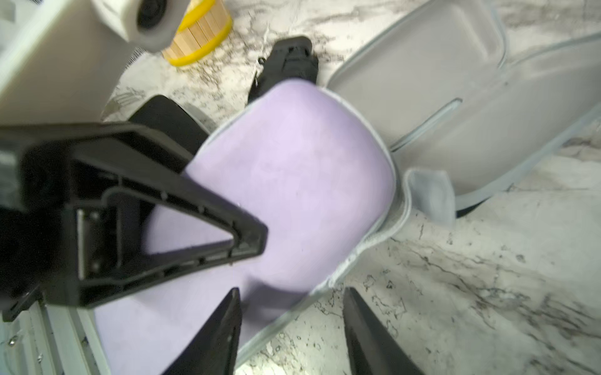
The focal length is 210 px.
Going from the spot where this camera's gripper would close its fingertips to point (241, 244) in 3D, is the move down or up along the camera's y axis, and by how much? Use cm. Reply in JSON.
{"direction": "up", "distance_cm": 2.5}

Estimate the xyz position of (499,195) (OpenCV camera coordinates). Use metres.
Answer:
(0.155, 0.010, 0.157)

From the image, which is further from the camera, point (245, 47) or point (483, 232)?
point (245, 47)

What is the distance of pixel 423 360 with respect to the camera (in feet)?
0.431

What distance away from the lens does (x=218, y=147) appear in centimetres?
9.9

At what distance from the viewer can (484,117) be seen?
0.615 feet

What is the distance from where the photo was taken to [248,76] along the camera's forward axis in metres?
0.351

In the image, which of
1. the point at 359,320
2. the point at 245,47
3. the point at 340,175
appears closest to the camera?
the point at 359,320

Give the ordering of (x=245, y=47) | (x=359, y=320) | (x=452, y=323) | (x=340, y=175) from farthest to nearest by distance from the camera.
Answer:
(x=245, y=47) → (x=452, y=323) → (x=340, y=175) → (x=359, y=320)

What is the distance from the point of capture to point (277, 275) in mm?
95

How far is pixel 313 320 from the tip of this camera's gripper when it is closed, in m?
0.080

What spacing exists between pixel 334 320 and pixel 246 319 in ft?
0.283

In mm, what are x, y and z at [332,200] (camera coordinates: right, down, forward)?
(18, 8, 95)

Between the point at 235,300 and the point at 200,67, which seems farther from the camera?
the point at 200,67

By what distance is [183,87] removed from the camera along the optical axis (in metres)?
0.401

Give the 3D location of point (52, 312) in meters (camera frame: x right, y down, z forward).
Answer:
(-0.284, 0.146, 0.249)

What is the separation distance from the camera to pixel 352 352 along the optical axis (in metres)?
0.082

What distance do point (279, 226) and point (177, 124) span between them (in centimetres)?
24.0

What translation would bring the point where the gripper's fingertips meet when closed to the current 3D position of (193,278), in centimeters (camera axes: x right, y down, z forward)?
(-4.6, -1.0, 0.1)

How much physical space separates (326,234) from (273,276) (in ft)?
0.099

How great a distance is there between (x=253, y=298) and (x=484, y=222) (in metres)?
0.168

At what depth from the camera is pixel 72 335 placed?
0.226 meters

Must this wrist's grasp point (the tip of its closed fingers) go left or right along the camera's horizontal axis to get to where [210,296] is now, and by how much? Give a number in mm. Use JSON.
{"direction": "left", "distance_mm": 38}

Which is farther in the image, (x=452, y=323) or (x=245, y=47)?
(x=245, y=47)

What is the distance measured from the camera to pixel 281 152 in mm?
95

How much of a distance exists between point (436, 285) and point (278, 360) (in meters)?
0.124

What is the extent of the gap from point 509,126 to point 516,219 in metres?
0.080
